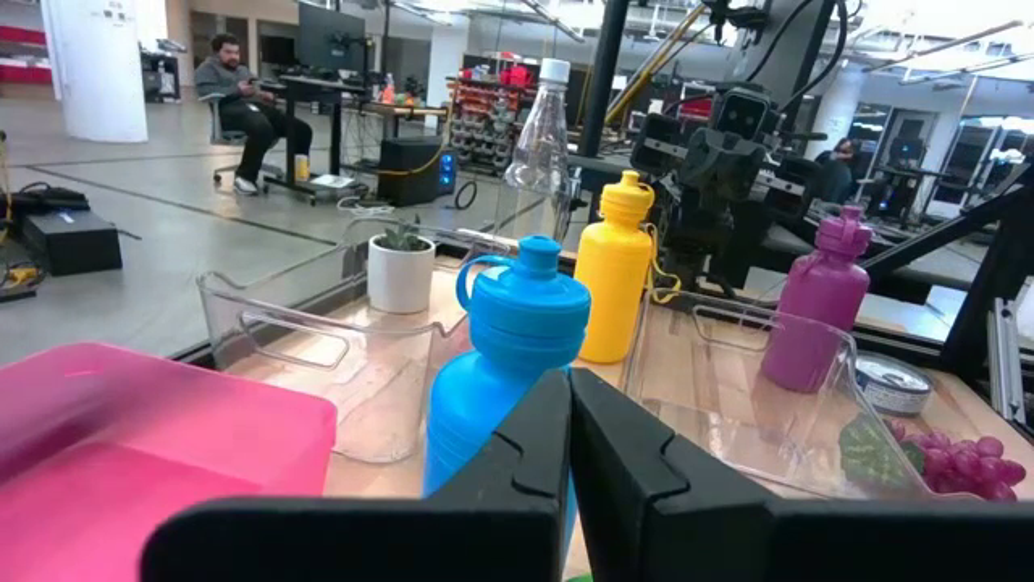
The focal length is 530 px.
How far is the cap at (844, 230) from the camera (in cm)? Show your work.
Real span ≈ 4.9 cm
Opposite edges: (840, 253), (850, 206)
Span in the image = √((850 − 840)² + (253 − 206)²) = 48 px
Depth = focal length × real span / span in the image = 530 × 4.9 / 48 = 54.1 cm
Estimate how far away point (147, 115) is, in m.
5.346
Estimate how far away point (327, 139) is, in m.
4.845
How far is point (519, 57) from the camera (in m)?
4.716
